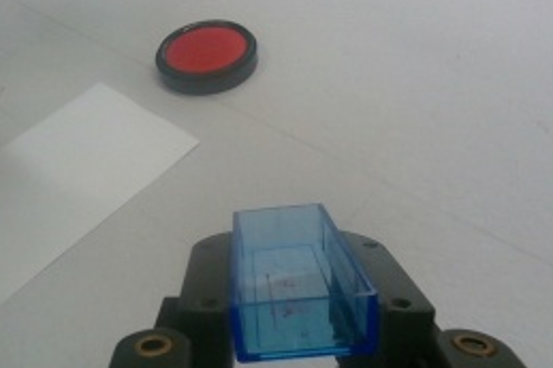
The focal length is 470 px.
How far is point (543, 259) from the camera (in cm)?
20.5
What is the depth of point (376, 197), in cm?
23.6
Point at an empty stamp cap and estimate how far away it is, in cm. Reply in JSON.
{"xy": [299, 281], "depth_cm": 8.4}
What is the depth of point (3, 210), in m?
0.262
